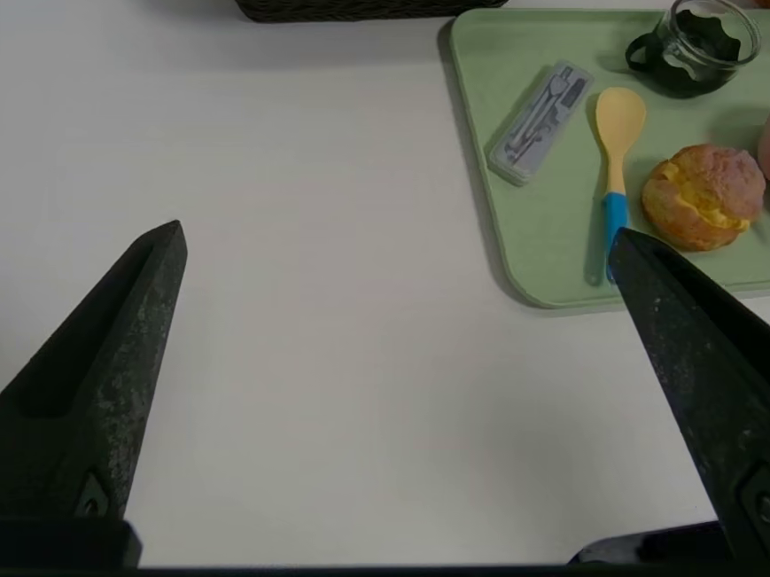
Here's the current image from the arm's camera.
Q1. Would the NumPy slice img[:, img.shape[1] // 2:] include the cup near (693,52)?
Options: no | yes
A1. yes

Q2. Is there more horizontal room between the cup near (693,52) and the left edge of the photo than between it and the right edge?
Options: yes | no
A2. yes

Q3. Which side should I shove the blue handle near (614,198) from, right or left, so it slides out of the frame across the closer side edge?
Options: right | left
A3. left

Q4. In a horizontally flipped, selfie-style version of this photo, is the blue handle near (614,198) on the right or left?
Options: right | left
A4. left

